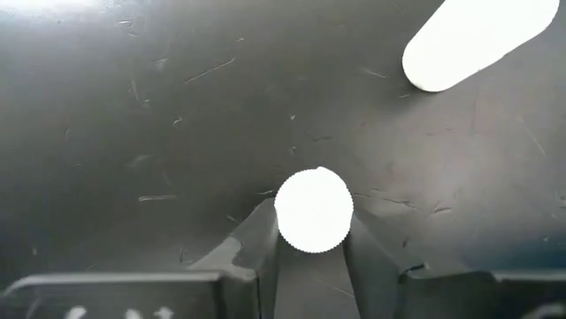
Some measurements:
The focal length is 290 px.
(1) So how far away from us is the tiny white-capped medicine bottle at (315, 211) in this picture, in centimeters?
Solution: roughly 9.7 centimeters
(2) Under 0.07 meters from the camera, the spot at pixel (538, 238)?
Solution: no
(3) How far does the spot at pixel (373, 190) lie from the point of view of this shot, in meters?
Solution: roughly 0.162 meters
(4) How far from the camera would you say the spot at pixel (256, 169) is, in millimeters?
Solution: roughly 165 millimeters
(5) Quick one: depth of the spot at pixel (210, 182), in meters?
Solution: roughly 0.166 meters
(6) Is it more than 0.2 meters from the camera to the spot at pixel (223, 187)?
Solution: no
